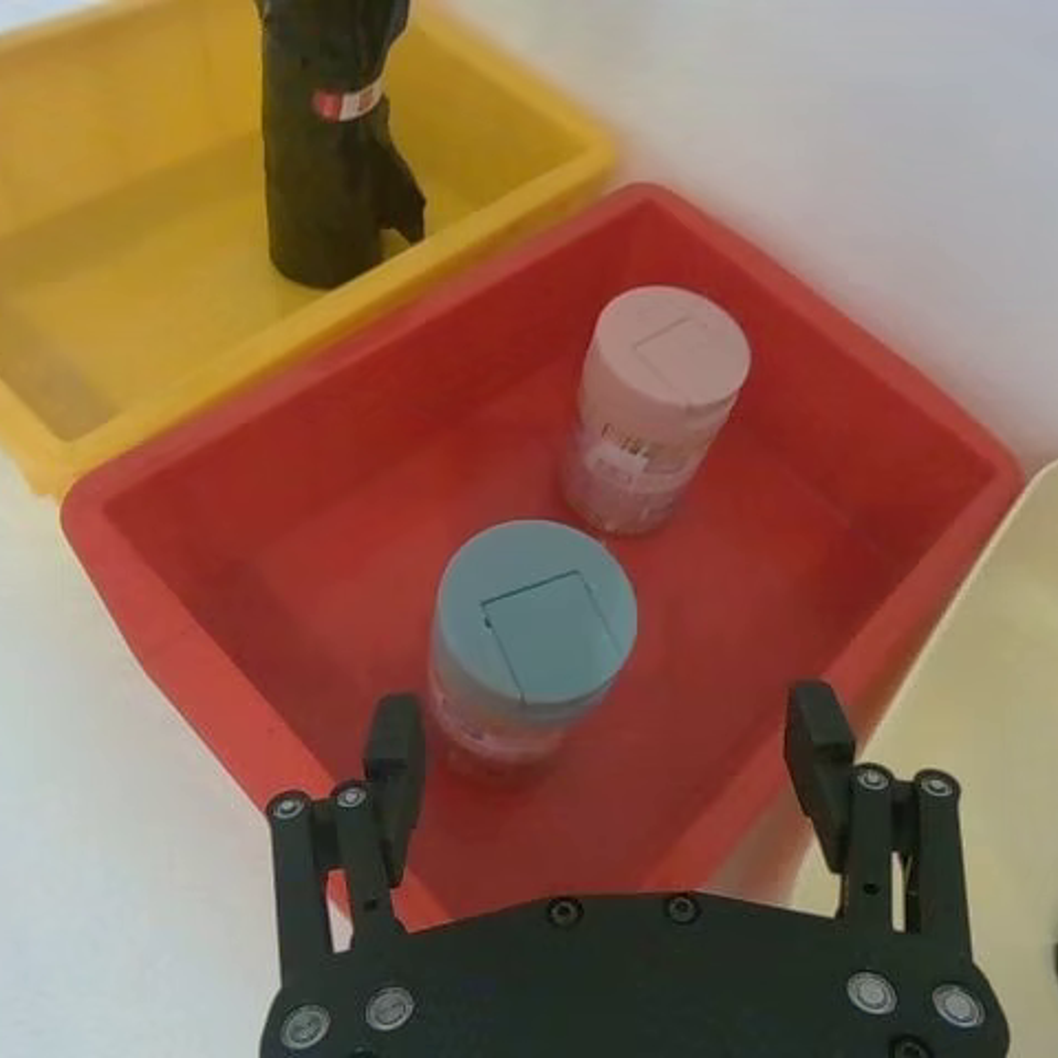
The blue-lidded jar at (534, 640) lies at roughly 20.4cm from the camera.
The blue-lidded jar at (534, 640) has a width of 4.8cm.
